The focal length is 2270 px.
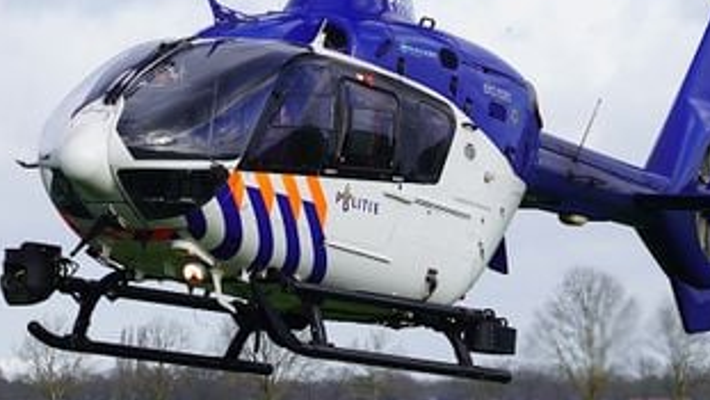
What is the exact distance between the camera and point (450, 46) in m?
24.1

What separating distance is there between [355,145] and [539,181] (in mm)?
4482

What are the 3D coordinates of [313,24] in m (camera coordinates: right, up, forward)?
(-0.41, 1.75, 22.60)

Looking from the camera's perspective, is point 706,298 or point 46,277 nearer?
point 46,277

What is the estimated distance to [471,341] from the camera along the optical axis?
2405 cm

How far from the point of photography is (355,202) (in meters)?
22.4

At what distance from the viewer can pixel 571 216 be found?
27.1 metres

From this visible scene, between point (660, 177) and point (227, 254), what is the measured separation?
28.1 ft

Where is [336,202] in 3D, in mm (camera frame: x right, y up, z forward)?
(-177, -22, 22179)

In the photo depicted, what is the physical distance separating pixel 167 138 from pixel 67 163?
0.94m

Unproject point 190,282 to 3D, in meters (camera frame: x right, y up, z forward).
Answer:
(-1.55, -0.77, 21.56)

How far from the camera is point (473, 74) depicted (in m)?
24.3

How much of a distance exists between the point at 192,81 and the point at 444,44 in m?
3.76

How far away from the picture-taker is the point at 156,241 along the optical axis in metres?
21.3

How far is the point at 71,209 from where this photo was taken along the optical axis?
70.1ft

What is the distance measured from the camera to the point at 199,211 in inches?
826

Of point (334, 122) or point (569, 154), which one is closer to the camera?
point (334, 122)

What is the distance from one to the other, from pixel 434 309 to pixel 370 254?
1309 millimetres

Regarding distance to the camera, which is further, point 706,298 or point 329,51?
point 706,298

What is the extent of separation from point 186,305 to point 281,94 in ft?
7.42

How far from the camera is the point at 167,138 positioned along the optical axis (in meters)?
20.9
